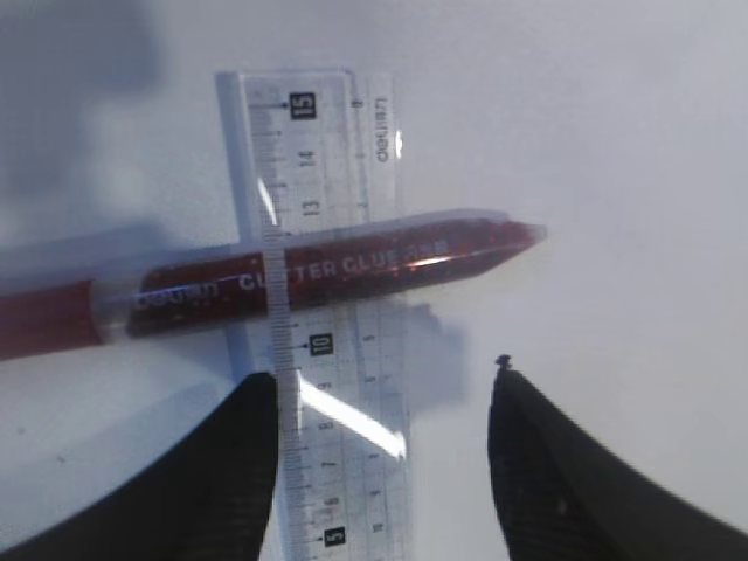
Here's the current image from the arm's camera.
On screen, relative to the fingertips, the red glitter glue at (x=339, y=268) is higher.
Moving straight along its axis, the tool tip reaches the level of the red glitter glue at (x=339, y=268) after 0.4in.
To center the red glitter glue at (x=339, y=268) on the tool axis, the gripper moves 0.4in to the left and 1.1in up.
